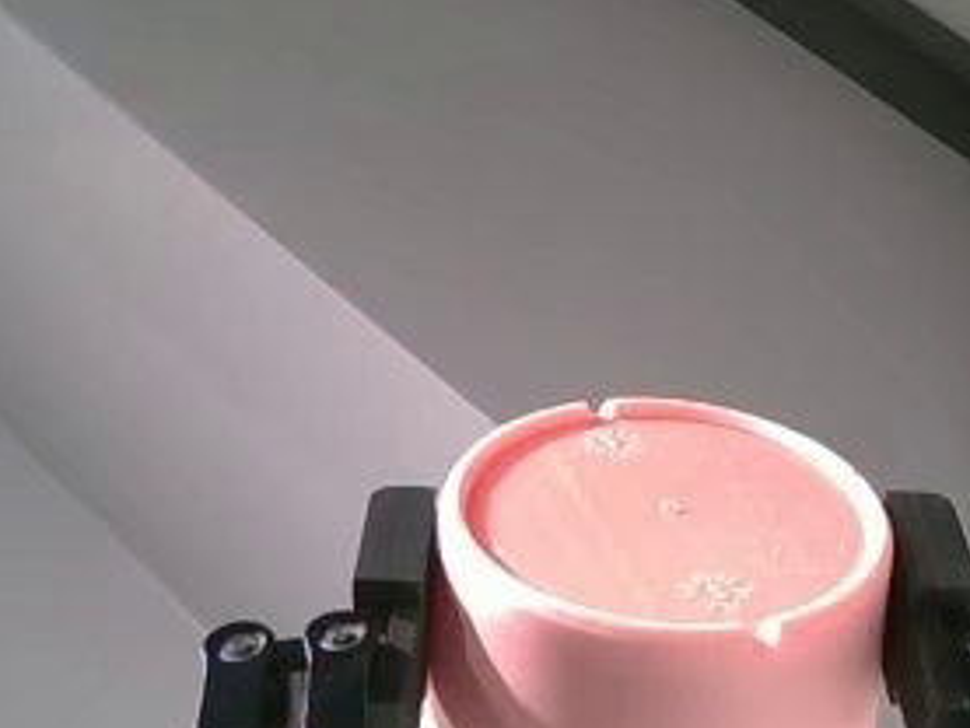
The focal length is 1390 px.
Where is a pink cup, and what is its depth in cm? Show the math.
Location: (663, 565)
Opposite edges: (435, 612), (880, 612)
Apparent size = 880 - 435 = 445 px
Real size ≈ 5.2 cm
Depth = focal length × real size / apparent size = 1390 × 5.2 / 445 = 16.2 cm
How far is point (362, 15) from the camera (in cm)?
80.5
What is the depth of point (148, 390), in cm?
91.9
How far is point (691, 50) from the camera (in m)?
0.855
